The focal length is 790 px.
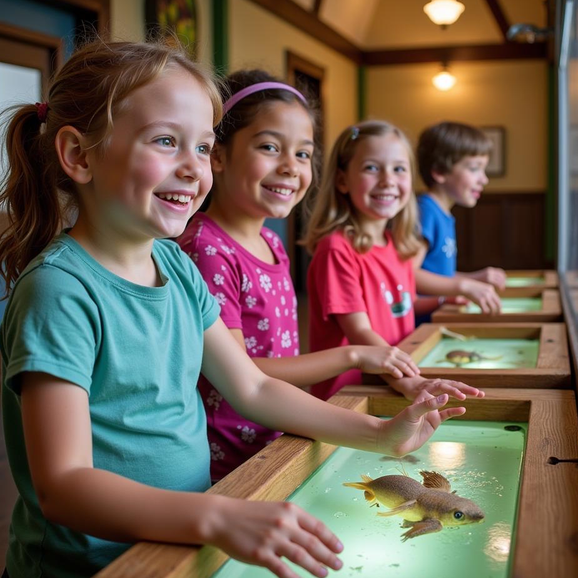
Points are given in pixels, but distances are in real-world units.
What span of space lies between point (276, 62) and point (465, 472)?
7.80m

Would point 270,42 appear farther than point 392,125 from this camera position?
Yes

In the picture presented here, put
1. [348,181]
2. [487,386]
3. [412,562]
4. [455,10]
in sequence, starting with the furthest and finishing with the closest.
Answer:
[455,10]
[348,181]
[487,386]
[412,562]

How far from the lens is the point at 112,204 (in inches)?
39.5

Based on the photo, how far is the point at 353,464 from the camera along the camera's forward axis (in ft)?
3.58

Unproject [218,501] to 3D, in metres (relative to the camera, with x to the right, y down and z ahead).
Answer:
(-0.07, 0.20, 0.75)

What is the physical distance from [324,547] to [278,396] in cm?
47

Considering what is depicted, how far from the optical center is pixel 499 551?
80cm

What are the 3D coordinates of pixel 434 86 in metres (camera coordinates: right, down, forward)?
(2.07, -2.88, 11.16)

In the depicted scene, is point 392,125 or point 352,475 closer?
point 352,475

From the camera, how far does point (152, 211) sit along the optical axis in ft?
3.29

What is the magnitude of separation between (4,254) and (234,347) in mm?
366

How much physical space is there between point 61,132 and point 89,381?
1.18ft

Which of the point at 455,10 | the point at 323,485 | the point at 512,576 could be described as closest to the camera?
the point at 512,576

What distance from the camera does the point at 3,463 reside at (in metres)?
3.19

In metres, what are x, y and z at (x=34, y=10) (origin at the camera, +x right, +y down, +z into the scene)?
(-1.58, -1.73, 4.91)

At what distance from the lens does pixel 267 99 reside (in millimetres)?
1695

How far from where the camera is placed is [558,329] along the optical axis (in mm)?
2001

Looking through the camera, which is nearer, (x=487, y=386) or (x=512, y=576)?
(x=512, y=576)

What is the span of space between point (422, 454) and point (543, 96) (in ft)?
34.9

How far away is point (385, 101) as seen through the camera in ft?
37.5

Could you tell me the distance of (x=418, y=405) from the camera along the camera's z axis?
3.30 feet

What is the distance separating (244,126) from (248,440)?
66 centimetres
